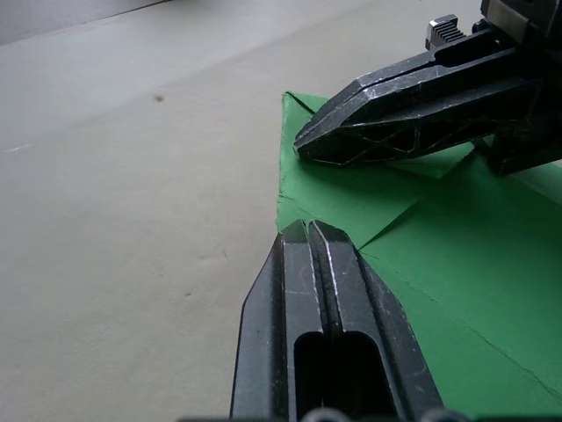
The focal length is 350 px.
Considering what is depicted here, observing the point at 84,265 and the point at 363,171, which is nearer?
the point at 84,265

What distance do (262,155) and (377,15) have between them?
0.431 feet

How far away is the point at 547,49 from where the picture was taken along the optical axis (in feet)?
0.310

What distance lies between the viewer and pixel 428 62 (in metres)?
0.108

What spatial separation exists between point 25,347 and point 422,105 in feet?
0.395

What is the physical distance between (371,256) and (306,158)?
1.63 inches

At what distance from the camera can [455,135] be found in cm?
11.0

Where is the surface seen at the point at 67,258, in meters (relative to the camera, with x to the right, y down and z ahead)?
(-0.056, 0.013, 0.090)

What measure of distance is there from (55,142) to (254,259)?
2.94 inches

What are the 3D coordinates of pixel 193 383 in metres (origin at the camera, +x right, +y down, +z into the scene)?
(-0.020, 0.039, 0.077)

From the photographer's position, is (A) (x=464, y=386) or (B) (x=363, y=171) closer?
(A) (x=464, y=386)

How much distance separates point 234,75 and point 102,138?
0.061 meters

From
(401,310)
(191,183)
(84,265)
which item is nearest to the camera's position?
(401,310)

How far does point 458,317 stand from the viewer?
93mm

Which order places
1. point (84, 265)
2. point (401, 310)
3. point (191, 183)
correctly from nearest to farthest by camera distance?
point (401, 310) → point (84, 265) → point (191, 183)

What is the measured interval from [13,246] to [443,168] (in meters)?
0.139

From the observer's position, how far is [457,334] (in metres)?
0.090

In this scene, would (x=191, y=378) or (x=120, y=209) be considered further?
(x=120, y=209)

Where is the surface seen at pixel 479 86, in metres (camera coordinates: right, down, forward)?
(0.059, -0.037, 0.101)

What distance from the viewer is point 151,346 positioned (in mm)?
80

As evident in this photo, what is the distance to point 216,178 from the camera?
4.48 inches

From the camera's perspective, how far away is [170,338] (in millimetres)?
82

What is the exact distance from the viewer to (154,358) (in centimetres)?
7.9
